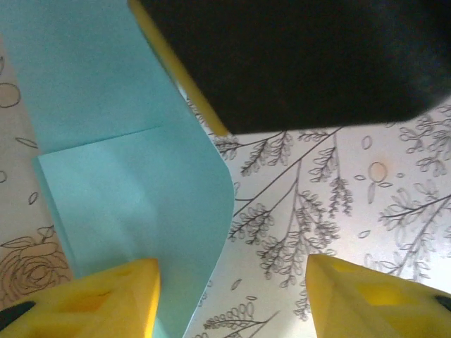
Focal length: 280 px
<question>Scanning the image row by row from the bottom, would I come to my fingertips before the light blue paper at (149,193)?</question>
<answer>yes</answer>
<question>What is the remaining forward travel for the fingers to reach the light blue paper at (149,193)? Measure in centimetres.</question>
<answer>1.8 centimetres</answer>
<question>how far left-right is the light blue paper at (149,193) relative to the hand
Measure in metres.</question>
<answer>left 0.031 metres</answer>
